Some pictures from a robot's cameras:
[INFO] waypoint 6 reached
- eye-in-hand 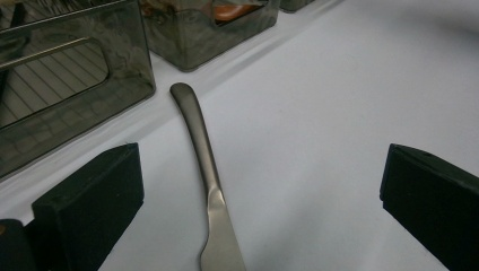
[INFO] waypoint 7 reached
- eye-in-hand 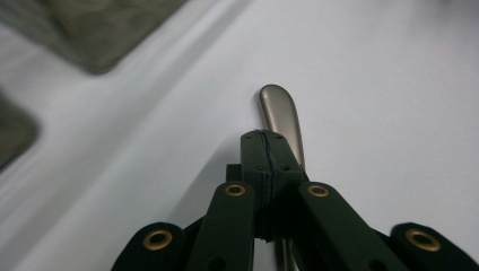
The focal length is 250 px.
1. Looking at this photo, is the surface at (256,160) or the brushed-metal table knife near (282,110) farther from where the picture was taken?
the brushed-metal table knife near (282,110)
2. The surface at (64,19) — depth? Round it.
~9 cm
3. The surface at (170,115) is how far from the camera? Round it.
~12 cm
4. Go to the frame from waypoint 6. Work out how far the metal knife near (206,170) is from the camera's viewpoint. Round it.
~16 cm
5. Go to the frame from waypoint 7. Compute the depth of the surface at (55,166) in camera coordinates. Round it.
~10 cm
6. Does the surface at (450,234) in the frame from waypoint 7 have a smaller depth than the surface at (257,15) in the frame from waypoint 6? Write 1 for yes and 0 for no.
1
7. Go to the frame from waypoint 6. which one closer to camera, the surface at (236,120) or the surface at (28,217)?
the surface at (28,217)
